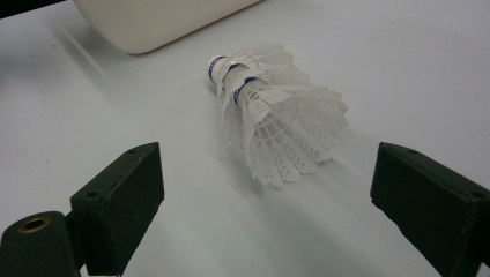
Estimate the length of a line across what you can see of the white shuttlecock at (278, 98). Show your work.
Actual size ≈ 9.3 cm
Edge pixels: (263, 44), (299, 172)
Size in the image = √((299 - 263)² + (172 - 44)²) = 133 px
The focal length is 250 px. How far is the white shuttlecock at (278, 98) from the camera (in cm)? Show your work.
Distance = focal length × actual size / size in the image = 250 × 9.3 / 133 = 17.5 cm
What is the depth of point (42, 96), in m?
0.249
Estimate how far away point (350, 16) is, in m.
0.292
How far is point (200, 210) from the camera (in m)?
0.150
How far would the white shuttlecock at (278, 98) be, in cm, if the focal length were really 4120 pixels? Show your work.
Distance = focal length × actual size / size in the image = 4120 × 9.3 / 133 = 288.1 cm
